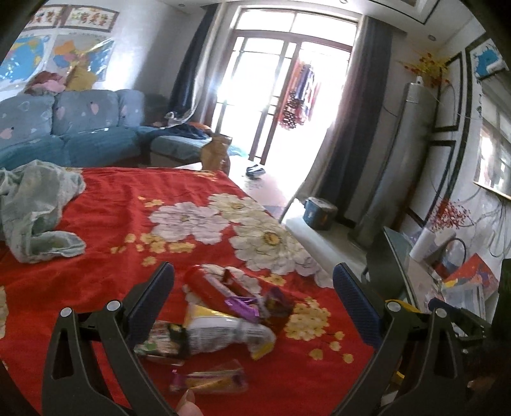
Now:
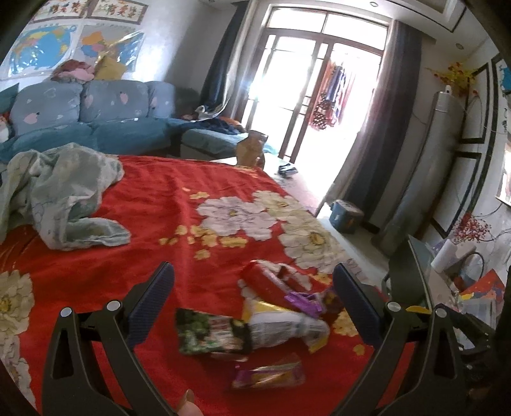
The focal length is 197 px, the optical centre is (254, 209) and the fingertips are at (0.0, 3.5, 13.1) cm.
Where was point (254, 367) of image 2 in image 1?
[191, 372]
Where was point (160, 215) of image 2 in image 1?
[113, 225]
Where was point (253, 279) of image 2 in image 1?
[195, 284]
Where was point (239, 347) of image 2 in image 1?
[175, 351]
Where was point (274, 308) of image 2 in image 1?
[214, 312]
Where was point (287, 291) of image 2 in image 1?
[227, 295]
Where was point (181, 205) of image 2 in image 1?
[133, 214]
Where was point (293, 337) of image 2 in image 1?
[233, 342]
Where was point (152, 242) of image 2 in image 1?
[104, 252]
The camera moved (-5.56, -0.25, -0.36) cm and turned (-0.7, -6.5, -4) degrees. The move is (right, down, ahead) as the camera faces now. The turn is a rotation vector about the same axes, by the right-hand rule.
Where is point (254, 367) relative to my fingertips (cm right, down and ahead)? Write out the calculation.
Match in image 1: (191, 372)
Lens distortion: too large to triangulate
Depth by eye ≈ 14.7 cm
Right of the camera ≈ 0.0 cm
Down from the camera ≈ 15.5 cm
Offset = (right, down, depth) - fingertips = (0.0, 15.5, 14.7) - (0.0, 3.5, 13.1) = (0.0, 12.0, 1.6) cm
Is that point where the fingertips would close? no
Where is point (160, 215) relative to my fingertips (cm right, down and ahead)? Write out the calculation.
Match in image 1: (113, 225)
Lens distortion: too large to triangulate
Depth by eye ≈ 32.2 cm
Right of the camera ≈ -16.8 cm
Down from the camera ≈ 1.0 cm
Offset = (right, down, depth) - fingertips = (-16.8, 1.0, 32.2) - (0.0, 3.5, 13.1) = (-16.8, -2.5, 19.1) cm
Is that point where the fingertips would close? no
